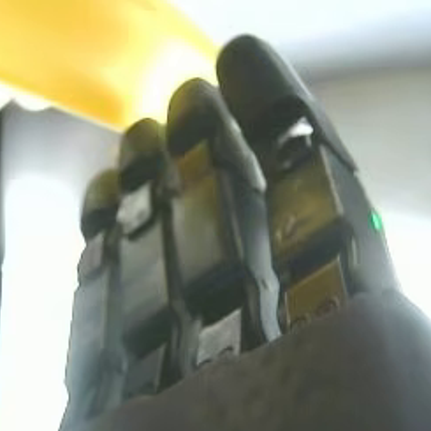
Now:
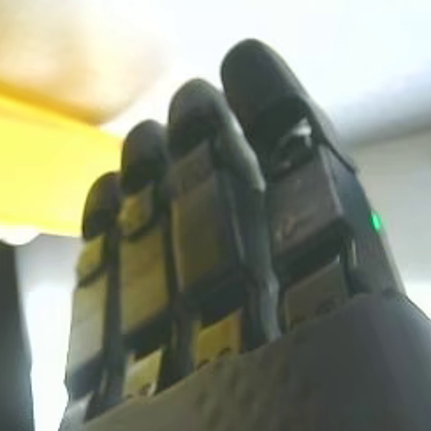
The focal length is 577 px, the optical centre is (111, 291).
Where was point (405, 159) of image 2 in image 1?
out of view
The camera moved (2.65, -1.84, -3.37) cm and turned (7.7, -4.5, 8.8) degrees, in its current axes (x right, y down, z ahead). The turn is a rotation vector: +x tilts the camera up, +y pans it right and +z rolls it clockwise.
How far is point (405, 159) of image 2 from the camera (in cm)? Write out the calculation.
Match in image 1: out of view, so can't triangulate
Depth by eye ≈ 36.4 cm
